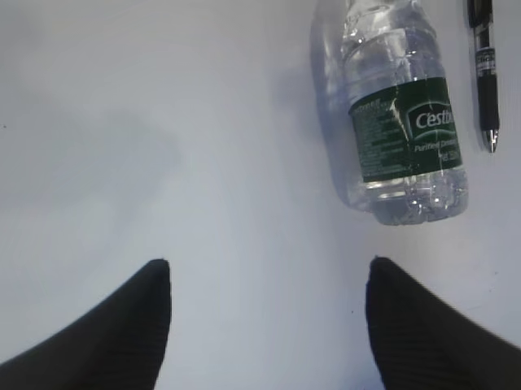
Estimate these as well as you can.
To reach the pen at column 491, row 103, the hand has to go right.
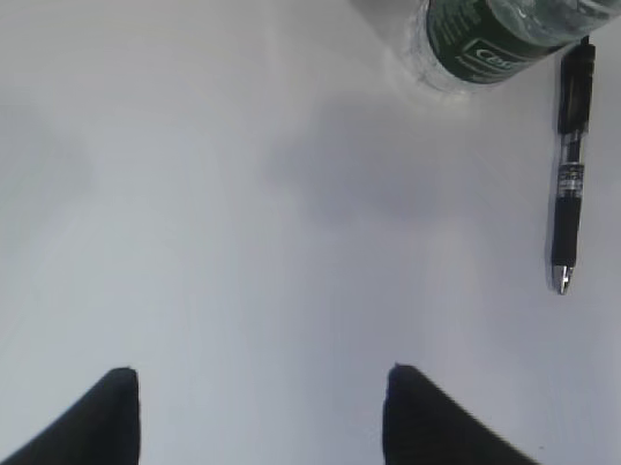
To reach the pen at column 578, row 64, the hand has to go right.
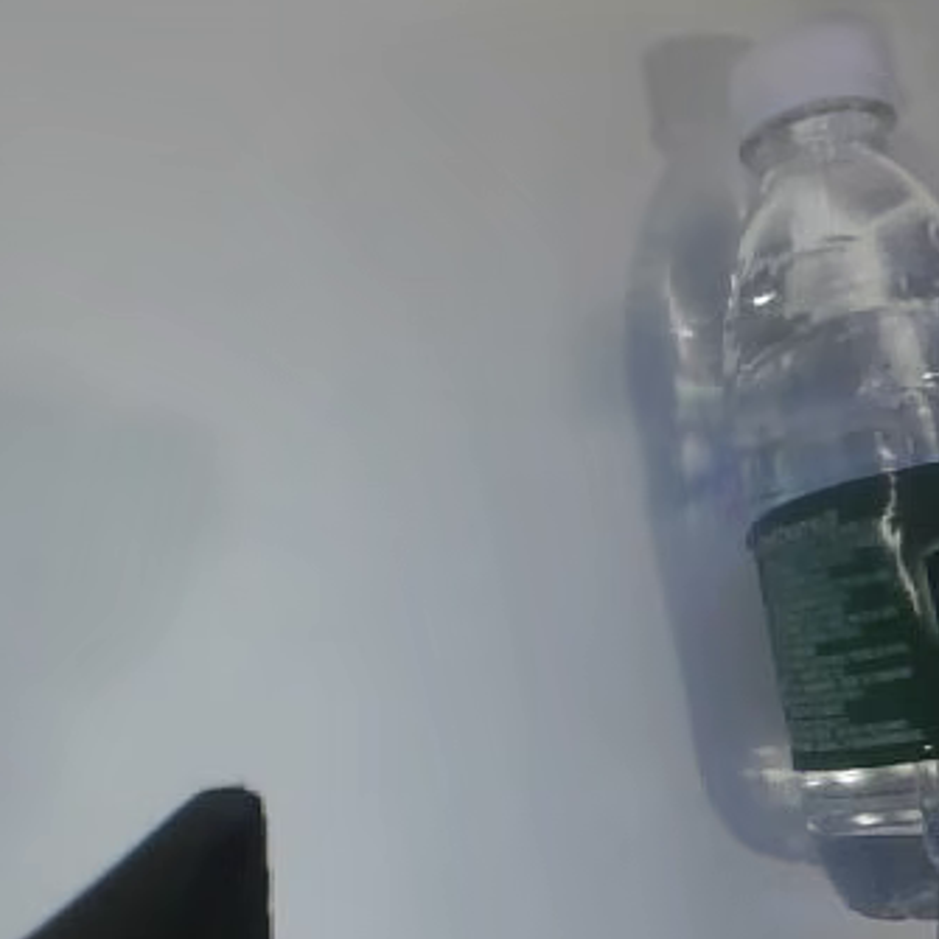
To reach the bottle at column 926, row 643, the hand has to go right.
